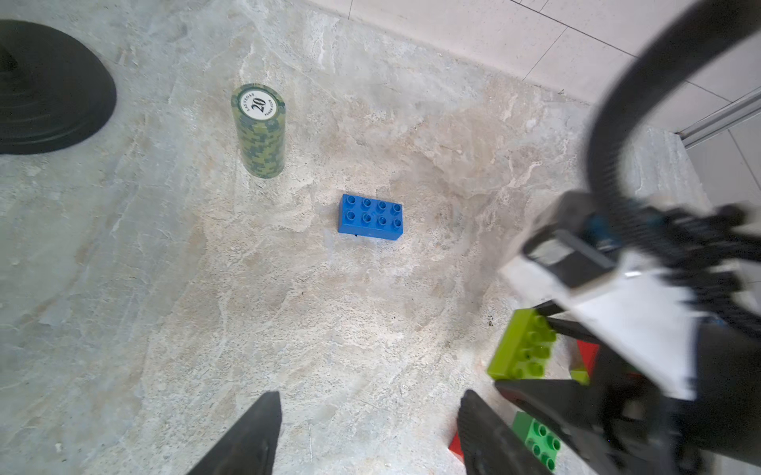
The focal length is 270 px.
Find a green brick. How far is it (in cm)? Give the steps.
Position in the image: (524, 350)
Edge pixels: (512, 379), (541, 316)
Size in pixels = √((541 - 512)² + (379 - 316)²) = 69 px
Real size ≈ 5.1 cm
Distance from the camera = focal length × real size / size in pixels = 270 × 5.1 / 69 = 20.0 cm
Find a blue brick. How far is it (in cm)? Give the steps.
Position in the image: (371, 218)
Edge pixels: (340, 212), (402, 222)
Size in pixels = √((402 - 340)² + (222 - 212)²) = 63 px
Real size ≈ 6.3 cm
Distance from the camera = focal length × real size / size in pixels = 270 × 6.3 / 63 = 27.0 cm
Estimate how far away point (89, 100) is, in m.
0.218
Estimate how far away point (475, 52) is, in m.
0.435
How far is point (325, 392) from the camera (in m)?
0.214
